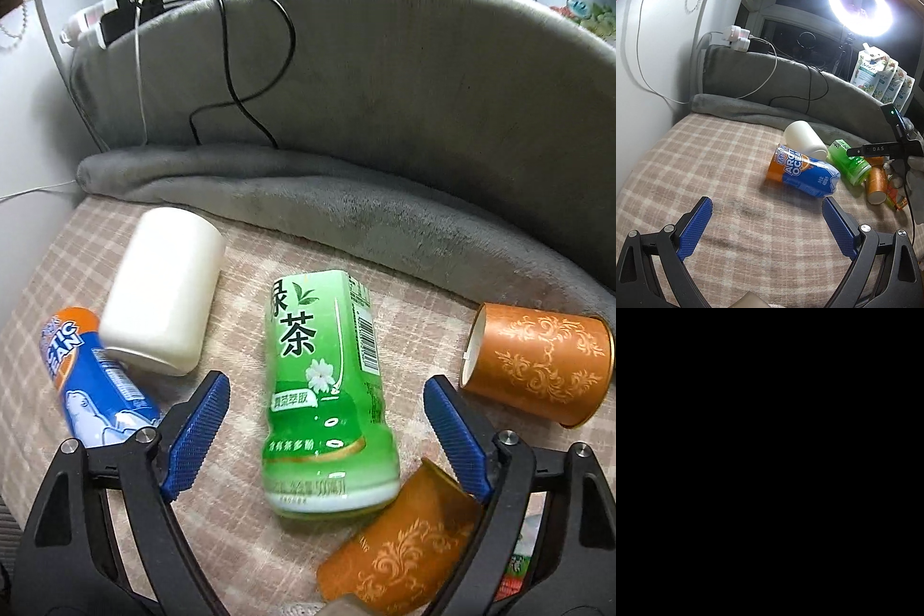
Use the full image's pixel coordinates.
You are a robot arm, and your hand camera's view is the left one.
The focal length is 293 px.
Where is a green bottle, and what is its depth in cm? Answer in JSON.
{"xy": [327, 394], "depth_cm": 11.8}
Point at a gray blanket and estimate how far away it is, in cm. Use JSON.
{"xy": [370, 213], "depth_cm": 19.0}
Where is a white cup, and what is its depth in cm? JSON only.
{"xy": [166, 290], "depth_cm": 15.0}
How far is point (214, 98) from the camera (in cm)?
19.1
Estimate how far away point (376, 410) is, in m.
0.12
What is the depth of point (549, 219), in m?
0.15
